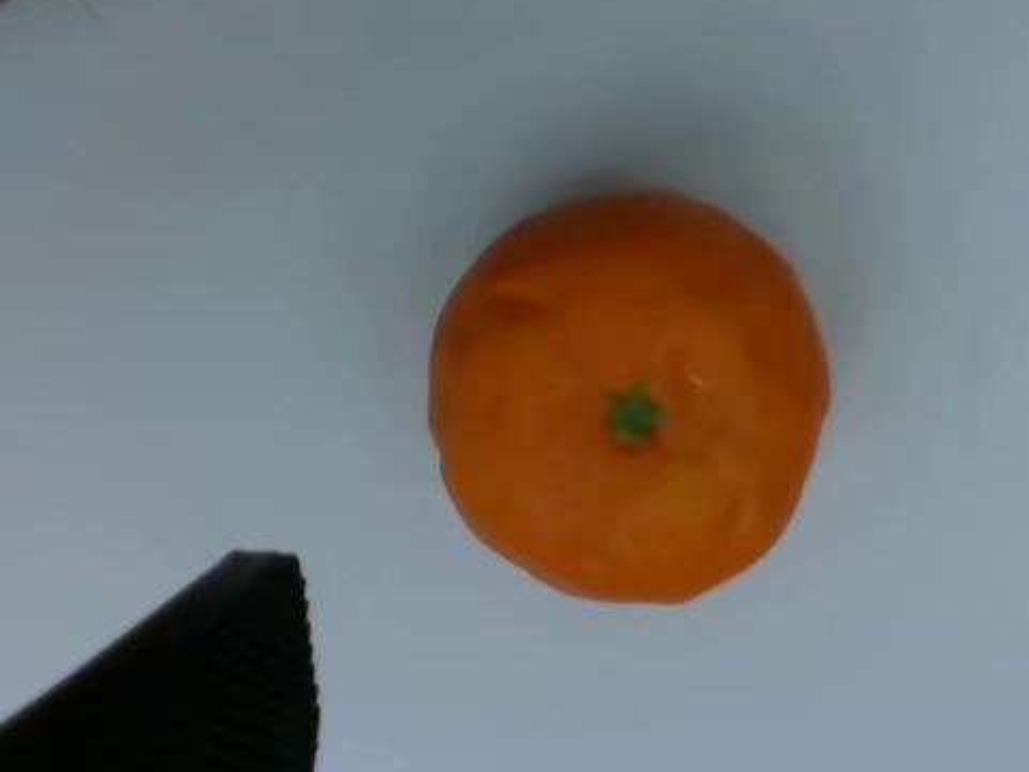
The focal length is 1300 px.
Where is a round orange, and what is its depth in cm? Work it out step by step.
Position in the image: (630, 396)
Opposite edges: (628, 193), (628, 599)
Apparent size = 599 - 193 = 406 px
Actual size ≈ 6.8 cm
Depth = focal length * actual size / apparent size = 1300 * 6.8 / 406 = 21.8 cm
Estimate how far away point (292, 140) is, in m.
0.265
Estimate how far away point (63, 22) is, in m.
0.265
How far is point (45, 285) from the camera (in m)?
0.271
